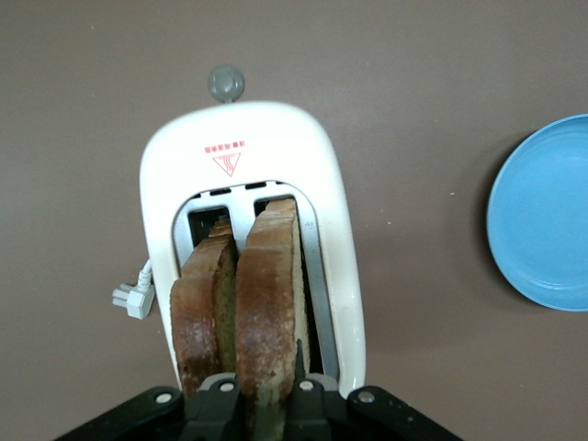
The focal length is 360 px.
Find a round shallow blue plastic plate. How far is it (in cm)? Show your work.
Pixel: (537, 206)
Edge pixels: (537, 131), (537, 301)
Size in the image = 301 - 131 = 170 px
True size ≈ 17.2 cm
Depth = focal length × true size / size in the image = 360 × 17.2 / 170 = 36.4 cm
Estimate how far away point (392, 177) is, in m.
0.371
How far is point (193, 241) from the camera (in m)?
0.220
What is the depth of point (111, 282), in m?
0.385
